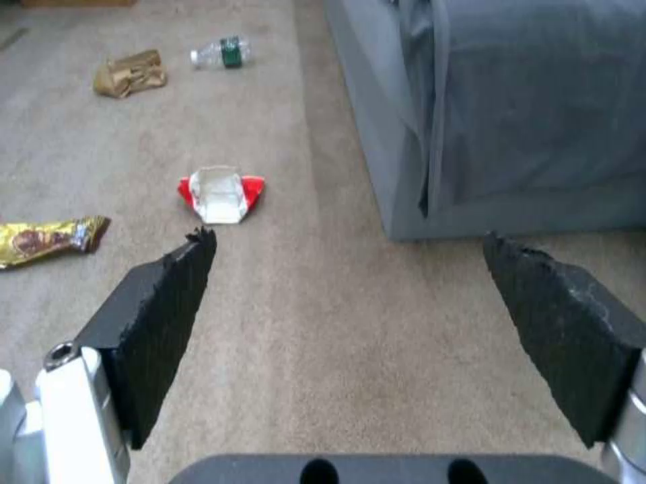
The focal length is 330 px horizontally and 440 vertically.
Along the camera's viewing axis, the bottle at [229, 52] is 97.0 centimeters out.
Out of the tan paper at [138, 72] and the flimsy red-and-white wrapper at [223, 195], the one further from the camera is the tan paper.
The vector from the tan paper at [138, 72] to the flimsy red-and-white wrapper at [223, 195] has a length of 53.0 centimeters.
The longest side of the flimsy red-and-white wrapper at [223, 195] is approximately 14.1 centimeters.
